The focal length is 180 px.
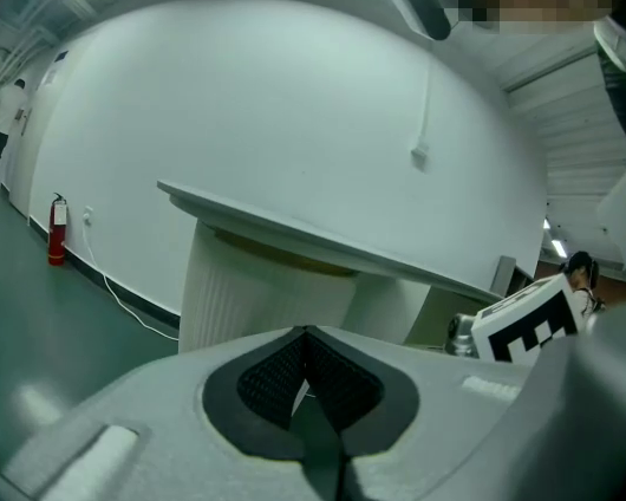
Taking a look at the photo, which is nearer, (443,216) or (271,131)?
(271,131)

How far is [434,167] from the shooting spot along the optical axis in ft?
2.62

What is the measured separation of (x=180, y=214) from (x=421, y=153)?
120.7 centimetres

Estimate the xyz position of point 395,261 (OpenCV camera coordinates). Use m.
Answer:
(0.091, 0.013, 0.189)

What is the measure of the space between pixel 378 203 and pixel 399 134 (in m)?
0.39

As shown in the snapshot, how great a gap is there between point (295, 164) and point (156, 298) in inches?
38.31

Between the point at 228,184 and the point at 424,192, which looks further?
the point at 424,192

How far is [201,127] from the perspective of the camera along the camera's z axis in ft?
2.08

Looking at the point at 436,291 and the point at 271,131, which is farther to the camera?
the point at 271,131

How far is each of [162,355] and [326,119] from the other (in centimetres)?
130.5

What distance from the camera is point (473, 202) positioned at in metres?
0.87

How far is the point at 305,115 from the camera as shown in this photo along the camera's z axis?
68.5cm

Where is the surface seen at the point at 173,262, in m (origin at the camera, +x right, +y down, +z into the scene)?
(-0.668, 0.067, 0.723)

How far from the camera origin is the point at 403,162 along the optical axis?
2.540 feet

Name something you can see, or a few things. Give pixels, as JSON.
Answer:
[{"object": "red fire extinguisher", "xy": [54, 231]}]

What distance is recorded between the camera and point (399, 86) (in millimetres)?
702

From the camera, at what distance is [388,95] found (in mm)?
705

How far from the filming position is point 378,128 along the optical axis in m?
0.73
